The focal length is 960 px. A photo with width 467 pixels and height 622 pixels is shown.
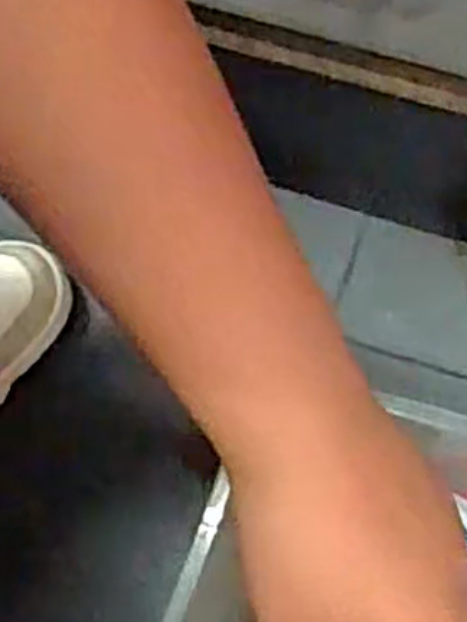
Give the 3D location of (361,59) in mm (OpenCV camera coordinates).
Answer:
(62, -122, 454)

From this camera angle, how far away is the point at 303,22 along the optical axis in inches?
18.07

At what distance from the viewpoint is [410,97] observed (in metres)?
0.458

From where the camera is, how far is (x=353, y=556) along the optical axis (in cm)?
28.6

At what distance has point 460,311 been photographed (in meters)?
0.563

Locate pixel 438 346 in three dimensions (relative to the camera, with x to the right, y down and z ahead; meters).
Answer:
(0.122, 0.021, 0.559)

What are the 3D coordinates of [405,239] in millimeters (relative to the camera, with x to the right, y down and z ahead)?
(107, -45, 586)

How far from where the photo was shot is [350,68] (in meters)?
0.460

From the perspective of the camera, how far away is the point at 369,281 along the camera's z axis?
579mm

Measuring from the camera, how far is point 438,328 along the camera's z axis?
0.562 meters

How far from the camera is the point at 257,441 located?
276mm

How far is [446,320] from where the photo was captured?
56.4 centimetres
